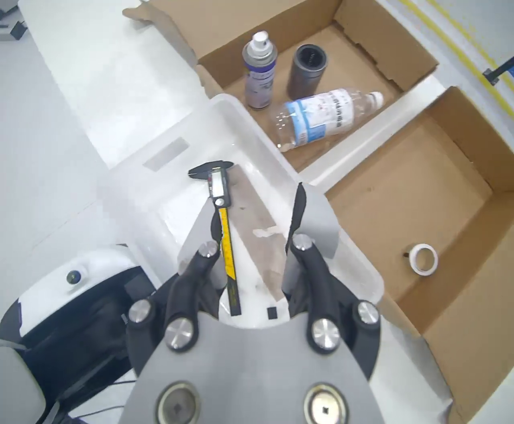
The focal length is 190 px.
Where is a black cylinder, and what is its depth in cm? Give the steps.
Location: (307, 68)
Endpoints: (290, 69), (322, 76)
Apparent size = sqrt((322 - 290)^2 + (76 - 69)^2) = 33 px
True size ≈ 4.8 cm
Distance = focal length * true size / apparent size = 190 * 4.8 / 33 = 27.6 cm
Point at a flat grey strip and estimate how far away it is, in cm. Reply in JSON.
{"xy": [257, 237], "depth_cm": 29.9}
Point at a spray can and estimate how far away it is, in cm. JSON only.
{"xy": [259, 68], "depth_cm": 24.2}
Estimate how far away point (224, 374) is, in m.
0.049
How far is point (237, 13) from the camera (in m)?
0.300
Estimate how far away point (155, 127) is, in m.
0.323
